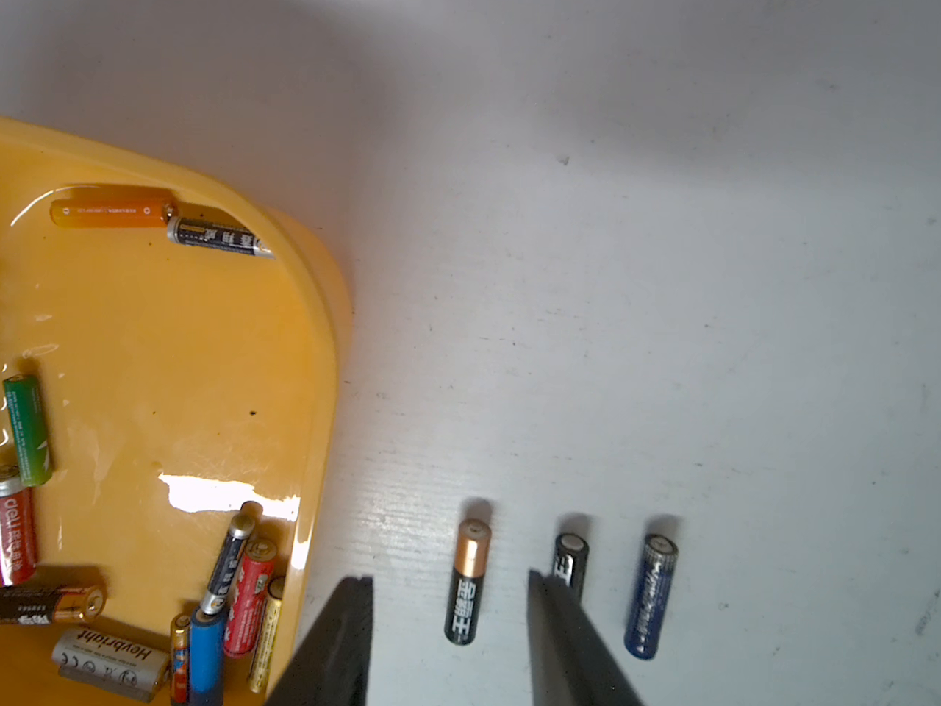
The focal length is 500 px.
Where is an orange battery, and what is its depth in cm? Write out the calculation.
Location: (92, 205)
Edge pixels: (51, 206), (175, 206)
Span in the image = 175 - 51 = 124 px
Actual span ≈ 4.6 cm
Distance = focal length · actual span / span in the image = 500 · 4.6 / 124 = 18.5 cm
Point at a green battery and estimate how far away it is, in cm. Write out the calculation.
Location: (24, 389)
Edge pixels: (19, 375), (39, 484)
Span in the image = √((39 - 19)² + (484 - 375)²) = 111 px
Actual span ≈ 4.3 cm
Distance = focal length · actual span / span in the image = 500 · 4.3 / 111 = 19.4 cm
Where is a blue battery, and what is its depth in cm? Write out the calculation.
Location: (661, 551)
Edge pixels: (637, 657), (664, 536)
Span in the image = √((664 - 637)² + (657 - 536)²) = 124 px
Actual span ≈ 5.0 cm
Distance = focal length · actual span / span in the image = 500 · 5.0 / 124 = 20.2 cm
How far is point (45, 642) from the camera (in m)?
0.225
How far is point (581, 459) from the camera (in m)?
0.202
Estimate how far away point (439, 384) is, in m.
0.199
